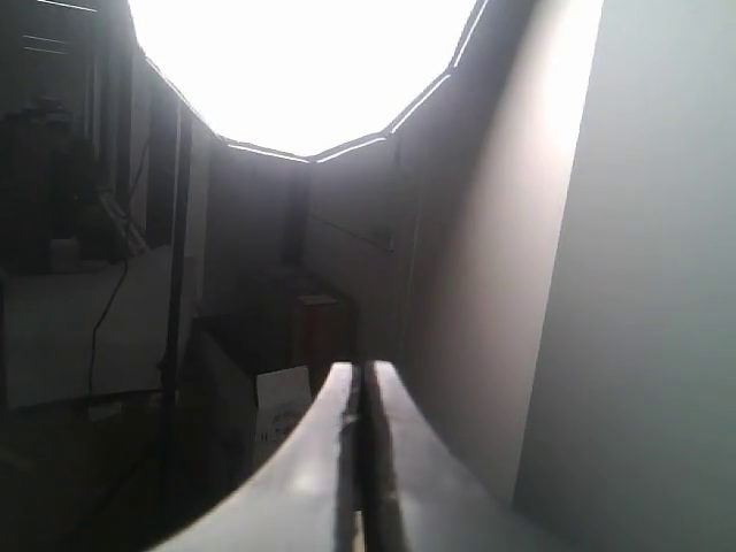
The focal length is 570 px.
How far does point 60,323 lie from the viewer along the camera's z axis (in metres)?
2.23

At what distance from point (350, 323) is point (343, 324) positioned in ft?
0.09

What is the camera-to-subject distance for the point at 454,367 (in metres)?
1.61

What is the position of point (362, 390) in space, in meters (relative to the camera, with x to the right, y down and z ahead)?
(-0.001, 0.025, 0.103)

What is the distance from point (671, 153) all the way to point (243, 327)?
6.170ft

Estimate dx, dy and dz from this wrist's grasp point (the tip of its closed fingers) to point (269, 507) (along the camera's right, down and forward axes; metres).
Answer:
(-0.011, -0.002, -0.053)

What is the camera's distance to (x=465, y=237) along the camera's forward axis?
5.159ft

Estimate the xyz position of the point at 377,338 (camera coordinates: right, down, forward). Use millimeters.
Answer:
(40, 304, 1981)

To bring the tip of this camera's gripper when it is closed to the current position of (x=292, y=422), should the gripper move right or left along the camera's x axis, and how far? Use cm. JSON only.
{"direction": "left", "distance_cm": 25.2}

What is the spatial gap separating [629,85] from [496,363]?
2.411ft

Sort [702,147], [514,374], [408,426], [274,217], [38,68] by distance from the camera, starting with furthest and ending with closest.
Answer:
[274,217] → [38,68] → [514,374] → [702,147] → [408,426]

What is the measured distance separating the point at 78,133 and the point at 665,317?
211.9 centimetres

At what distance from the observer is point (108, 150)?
2288 mm

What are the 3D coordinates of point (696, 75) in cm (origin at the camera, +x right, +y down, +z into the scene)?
(54.5, -29.2, 94.6)

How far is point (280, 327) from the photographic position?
7.318ft

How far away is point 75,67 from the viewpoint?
219.4cm

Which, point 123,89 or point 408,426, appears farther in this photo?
point 123,89

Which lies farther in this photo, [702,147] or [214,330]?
[214,330]

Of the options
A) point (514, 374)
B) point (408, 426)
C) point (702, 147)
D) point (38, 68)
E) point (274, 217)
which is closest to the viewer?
point (408, 426)

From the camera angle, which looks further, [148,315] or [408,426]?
[148,315]

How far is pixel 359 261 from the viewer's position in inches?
83.34

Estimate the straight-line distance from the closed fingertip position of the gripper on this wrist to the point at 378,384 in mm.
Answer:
18

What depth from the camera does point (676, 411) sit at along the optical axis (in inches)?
40.73

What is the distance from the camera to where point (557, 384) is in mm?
1265

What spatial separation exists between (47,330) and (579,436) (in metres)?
1.96

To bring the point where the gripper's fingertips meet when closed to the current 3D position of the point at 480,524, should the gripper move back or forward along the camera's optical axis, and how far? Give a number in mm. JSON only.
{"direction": "back", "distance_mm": 56}

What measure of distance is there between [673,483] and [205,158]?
7.151 ft
